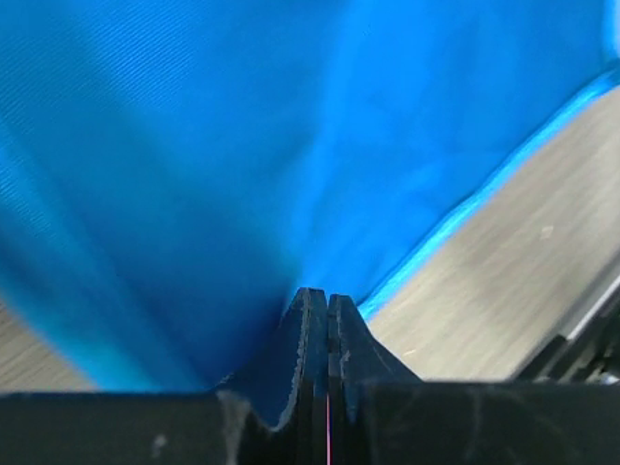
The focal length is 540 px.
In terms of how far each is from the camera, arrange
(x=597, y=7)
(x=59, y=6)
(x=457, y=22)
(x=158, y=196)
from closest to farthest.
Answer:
(x=59, y=6)
(x=158, y=196)
(x=457, y=22)
(x=597, y=7)

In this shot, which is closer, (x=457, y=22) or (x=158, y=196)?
(x=158, y=196)

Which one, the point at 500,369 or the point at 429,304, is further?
the point at 500,369

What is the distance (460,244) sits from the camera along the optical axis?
0.228 m

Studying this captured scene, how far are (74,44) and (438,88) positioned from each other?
0.381 ft

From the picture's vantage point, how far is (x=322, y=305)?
0.431ft

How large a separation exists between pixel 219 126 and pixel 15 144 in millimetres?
44

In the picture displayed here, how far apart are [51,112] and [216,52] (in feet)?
0.126

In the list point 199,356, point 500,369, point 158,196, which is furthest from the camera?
point 500,369

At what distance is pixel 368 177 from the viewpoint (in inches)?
6.75

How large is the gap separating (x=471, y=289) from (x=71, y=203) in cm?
18.9

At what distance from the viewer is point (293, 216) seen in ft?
0.507

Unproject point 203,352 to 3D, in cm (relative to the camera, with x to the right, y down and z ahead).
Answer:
(-2.8, 3.2, 14.5)

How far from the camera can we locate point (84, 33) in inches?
4.10

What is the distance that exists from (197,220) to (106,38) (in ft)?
0.149

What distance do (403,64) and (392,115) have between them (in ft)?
0.051

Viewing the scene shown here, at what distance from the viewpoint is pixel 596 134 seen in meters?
0.278

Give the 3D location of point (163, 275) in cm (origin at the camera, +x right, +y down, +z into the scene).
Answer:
(-3.5, 1.0, 13.0)

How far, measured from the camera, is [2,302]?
0.369 feet

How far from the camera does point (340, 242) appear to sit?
173 mm

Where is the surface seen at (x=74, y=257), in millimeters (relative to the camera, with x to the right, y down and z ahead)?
(-49, 5, 115)

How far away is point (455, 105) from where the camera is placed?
0.187 meters

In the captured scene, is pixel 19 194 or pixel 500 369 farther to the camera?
pixel 500 369
